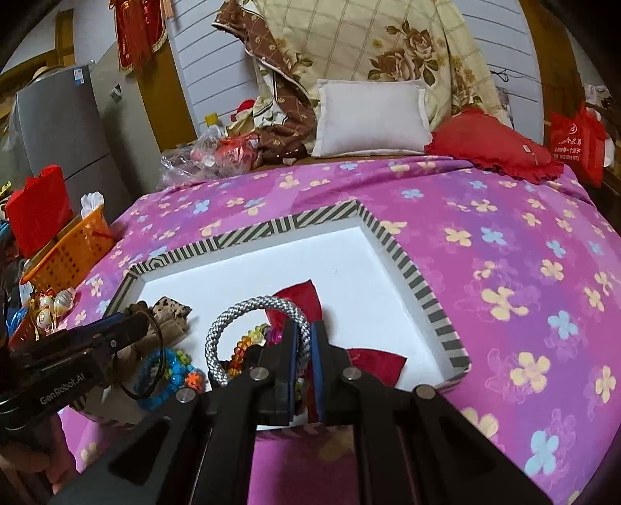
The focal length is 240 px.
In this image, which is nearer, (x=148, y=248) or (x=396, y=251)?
(x=396, y=251)

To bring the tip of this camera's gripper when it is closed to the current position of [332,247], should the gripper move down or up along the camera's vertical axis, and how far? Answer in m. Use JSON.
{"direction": "up", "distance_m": 0.057}

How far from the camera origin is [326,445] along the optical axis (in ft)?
0.381

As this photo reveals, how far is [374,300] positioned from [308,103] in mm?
850

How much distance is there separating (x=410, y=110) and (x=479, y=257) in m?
0.688

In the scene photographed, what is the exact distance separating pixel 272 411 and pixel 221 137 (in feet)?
3.369

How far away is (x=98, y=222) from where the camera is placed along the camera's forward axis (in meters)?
0.438

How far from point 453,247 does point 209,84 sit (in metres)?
1.264

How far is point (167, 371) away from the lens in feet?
0.528

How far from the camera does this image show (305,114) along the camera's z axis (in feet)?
2.448

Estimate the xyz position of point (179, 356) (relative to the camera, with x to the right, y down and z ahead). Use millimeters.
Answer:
(-105, 78, 177)

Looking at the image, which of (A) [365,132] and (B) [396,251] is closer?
(B) [396,251]

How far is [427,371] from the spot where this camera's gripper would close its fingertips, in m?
0.095

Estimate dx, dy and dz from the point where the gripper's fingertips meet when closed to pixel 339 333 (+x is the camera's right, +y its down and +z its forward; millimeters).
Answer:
(31, 17, 51)

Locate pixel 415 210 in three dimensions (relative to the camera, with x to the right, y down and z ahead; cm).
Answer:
(16.3, -7.7, 30.1)

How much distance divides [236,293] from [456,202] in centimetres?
33.3

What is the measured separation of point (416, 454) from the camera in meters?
0.048

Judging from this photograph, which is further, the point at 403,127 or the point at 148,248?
the point at 403,127

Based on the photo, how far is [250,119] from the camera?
0.829m

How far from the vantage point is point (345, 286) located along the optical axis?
0.219m

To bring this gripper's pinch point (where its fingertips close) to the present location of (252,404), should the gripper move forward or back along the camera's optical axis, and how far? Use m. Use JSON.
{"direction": "back", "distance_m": 0.065}

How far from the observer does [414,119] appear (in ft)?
2.001

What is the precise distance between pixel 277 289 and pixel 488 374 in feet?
0.670

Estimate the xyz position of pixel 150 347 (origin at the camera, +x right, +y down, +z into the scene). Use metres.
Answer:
(-0.144, 0.079, 0.186)

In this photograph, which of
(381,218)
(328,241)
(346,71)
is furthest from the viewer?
(346,71)

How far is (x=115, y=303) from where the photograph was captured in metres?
0.233

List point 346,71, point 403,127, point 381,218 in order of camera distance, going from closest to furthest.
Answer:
point 381,218, point 403,127, point 346,71
